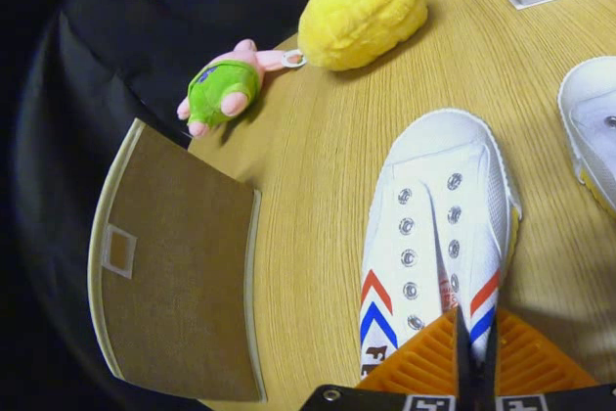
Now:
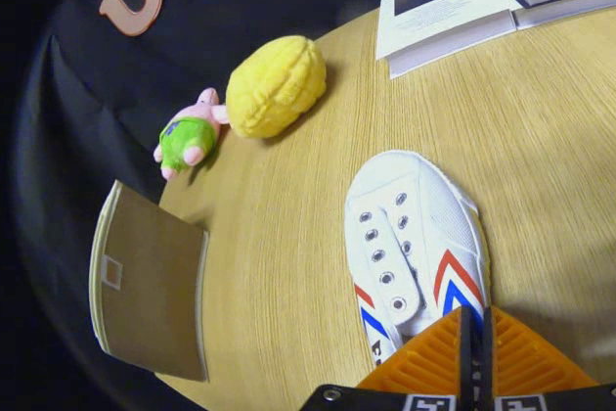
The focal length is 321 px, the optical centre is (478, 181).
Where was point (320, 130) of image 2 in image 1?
[436, 58]
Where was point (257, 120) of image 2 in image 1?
[352, 41]
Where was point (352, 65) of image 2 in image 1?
[451, 1]
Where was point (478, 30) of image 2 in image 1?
out of view
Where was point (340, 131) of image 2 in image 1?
[471, 57]
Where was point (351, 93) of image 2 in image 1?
[467, 23]
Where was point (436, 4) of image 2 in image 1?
out of view
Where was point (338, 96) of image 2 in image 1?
[448, 26]
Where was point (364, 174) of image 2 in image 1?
[591, 78]
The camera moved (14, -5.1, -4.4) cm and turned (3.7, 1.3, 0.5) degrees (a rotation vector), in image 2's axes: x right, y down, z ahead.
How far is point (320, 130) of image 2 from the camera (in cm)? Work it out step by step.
Match in image 1: (436, 58)
Lens distortion: too large to triangulate
Depth by eye: about 34.8 cm
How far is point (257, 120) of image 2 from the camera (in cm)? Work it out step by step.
Match in image 1: (352, 41)
Lens distortion: too large to triangulate
Depth by eye: about 31.9 cm
